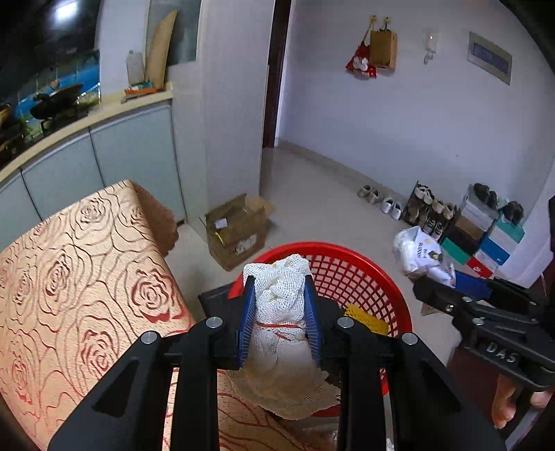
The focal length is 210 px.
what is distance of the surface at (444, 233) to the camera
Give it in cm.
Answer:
I'd estimate 124.6 centimeters.
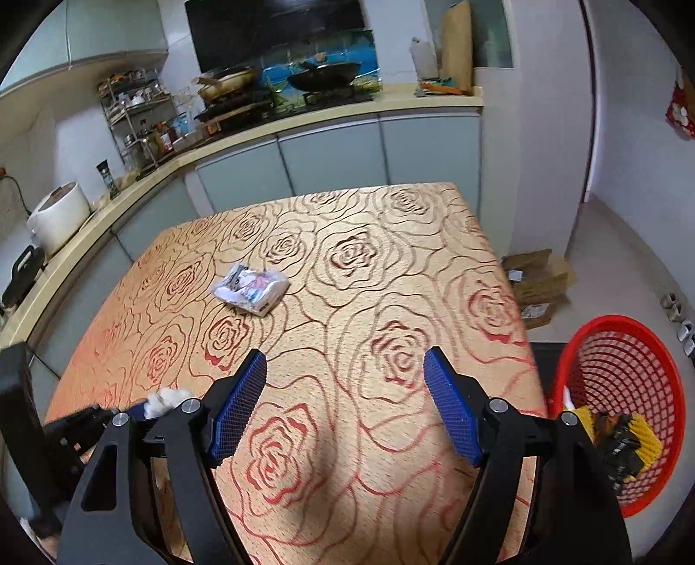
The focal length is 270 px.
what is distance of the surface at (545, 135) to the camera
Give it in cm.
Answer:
I'd estimate 53.0 centimeters.
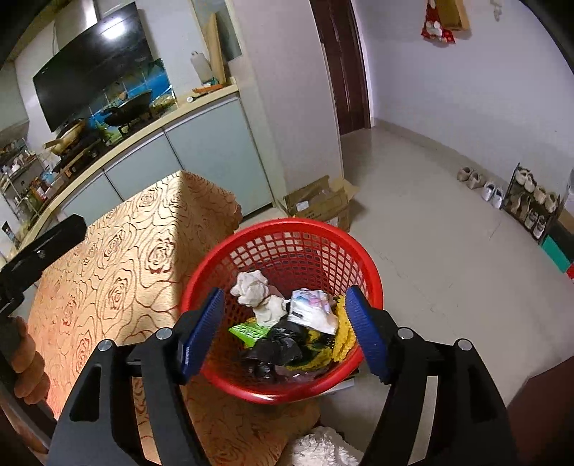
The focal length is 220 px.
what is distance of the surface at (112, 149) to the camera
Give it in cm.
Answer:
I'd estimate 73.6 centimeters.
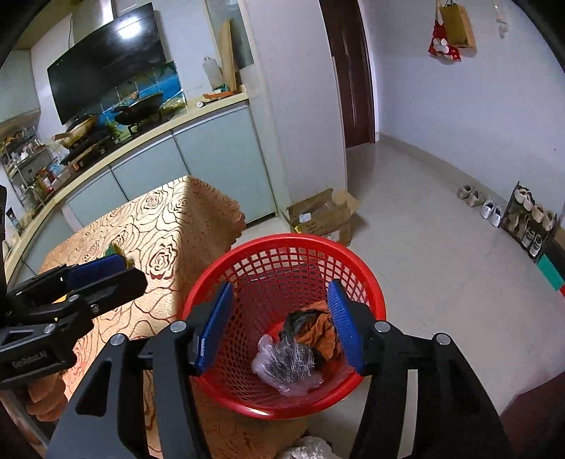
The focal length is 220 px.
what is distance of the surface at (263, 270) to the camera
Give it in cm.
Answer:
I'd estimate 29.0 centimeters.
